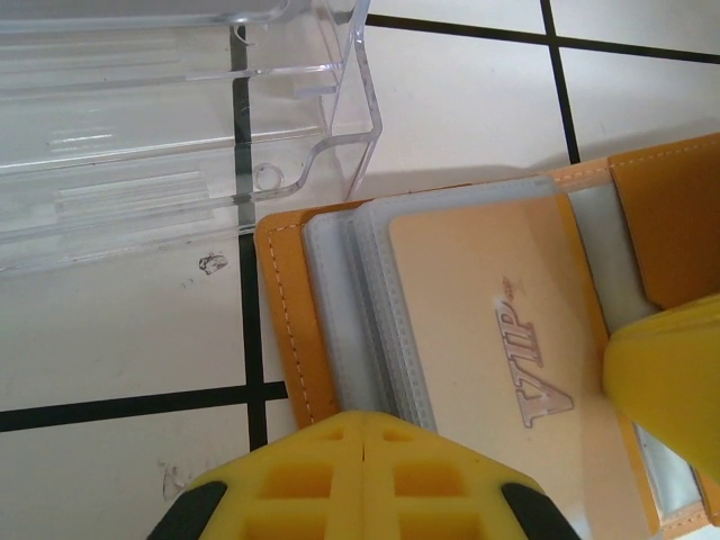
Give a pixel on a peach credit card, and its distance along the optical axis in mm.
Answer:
[495, 293], 101 mm

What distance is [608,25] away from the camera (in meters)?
0.15

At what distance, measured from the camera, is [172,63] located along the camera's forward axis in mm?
107

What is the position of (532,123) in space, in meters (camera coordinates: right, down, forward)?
(0.053, -0.046, 0.135)

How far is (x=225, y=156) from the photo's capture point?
10.8 cm

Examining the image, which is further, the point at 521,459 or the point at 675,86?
the point at 675,86

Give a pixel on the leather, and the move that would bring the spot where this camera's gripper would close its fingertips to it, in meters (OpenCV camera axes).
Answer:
(295, 304), offset (-0.016, -0.027, 0.008)

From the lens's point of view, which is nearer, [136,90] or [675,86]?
[136,90]

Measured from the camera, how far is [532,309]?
10.4 cm

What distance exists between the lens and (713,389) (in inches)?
3.08

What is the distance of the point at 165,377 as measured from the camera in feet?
0.32

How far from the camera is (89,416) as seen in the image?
0.301ft

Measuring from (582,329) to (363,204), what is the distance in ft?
0.20

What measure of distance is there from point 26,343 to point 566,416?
0.390 ft

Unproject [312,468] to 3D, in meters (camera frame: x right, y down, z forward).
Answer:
(-0.007, 0.032, 0.072)

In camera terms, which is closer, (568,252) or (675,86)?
(568,252)

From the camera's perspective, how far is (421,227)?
3.89 inches

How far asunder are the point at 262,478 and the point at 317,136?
0.08m

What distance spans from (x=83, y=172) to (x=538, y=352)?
0.11 m
